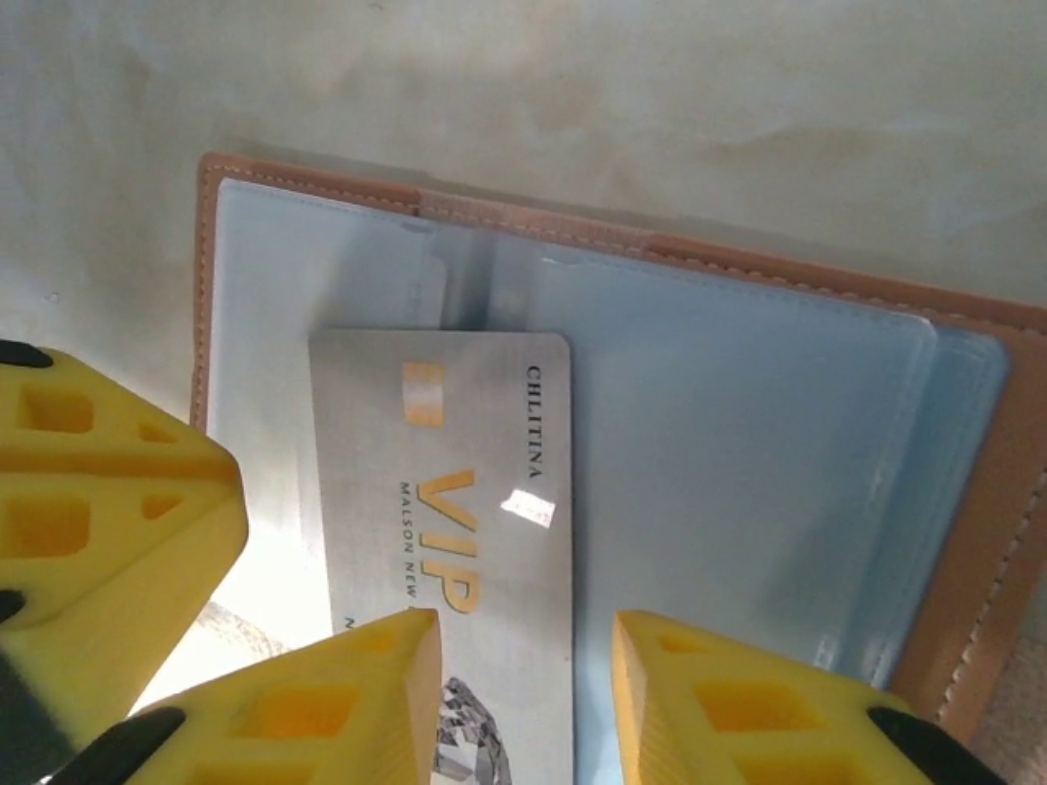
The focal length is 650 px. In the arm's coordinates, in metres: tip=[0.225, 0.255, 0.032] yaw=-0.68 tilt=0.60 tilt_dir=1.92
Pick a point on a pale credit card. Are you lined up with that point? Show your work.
Pale credit card: at (445, 426)
Going straight down, the gripper lands at: (570, 604)
Offset right in the image ≈ -0.023 m
Offset up in the image ≈ 0.027 m
Image right, in the arm's axes = (cos(yaw), sin(yaw)) = (cos(-0.68), sin(-0.68)) = (0.778, -0.629)
Image up, in the arm's axes = (-sin(yaw), cos(yaw)) = (0.629, 0.778)
Move = offset right × image right + offset up × image up = -0.023 × (0.778, -0.629) + 0.027 × (0.629, 0.778) = (-0.001, 0.035) m
Goal = tip + move = (0.225, 0.255) + (-0.001, 0.035) = (0.224, 0.290) m
Distance to move = √((-0.001)² + 0.035²) = 0.035 m
Lined up (within 0.02 m)? 0.035 ≥ 0.02, so no
